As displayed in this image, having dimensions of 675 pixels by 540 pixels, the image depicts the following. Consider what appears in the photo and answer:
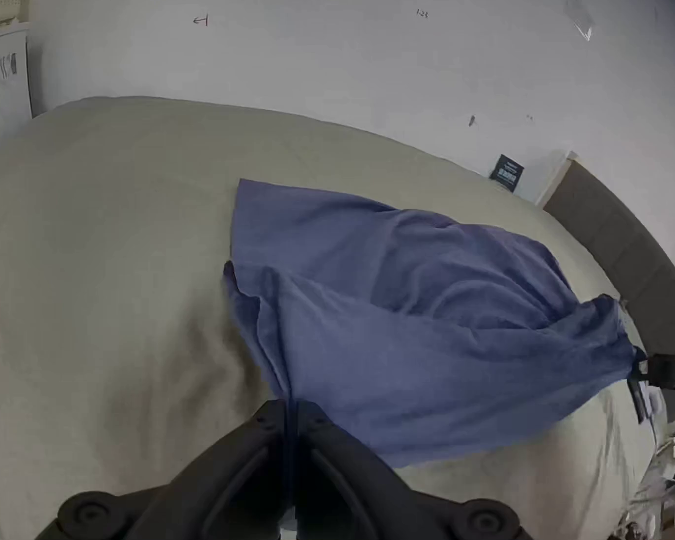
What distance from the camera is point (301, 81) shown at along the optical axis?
0.750 meters

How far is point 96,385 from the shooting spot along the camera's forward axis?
0.136 metres

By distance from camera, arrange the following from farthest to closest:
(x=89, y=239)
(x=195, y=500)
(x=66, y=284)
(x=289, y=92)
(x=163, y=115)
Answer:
(x=289, y=92) > (x=163, y=115) > (x=89, y=239) > (x=66, y=284) > (x=195, y=500)

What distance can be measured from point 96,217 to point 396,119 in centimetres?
93.9

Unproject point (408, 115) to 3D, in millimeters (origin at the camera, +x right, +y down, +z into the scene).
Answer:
(265, -542, 881)

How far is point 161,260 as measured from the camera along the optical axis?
0.747ft

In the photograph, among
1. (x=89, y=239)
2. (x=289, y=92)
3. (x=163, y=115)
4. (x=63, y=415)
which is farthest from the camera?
(x=289, y=92)

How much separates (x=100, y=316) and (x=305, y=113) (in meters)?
0.861

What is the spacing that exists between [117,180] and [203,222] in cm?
16.9

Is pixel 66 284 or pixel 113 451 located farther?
pixel 66 284

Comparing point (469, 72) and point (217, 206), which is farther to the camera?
point (469, 72)

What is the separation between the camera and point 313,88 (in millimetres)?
773

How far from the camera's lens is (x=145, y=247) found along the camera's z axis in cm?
23.2

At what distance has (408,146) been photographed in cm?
90.1

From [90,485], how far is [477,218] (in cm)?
73.6

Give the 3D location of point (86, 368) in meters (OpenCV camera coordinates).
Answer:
(-0.183, 0.072, 0.138)

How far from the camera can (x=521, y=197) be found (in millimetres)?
1192

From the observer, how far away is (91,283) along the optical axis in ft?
0.605

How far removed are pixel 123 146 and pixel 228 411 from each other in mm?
485

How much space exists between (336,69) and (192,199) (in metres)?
0.721

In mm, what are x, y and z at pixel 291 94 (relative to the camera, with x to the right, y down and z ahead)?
(-126, -563, 775)

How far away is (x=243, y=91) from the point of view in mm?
734

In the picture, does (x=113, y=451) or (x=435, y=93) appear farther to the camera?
(x=435, y=93)
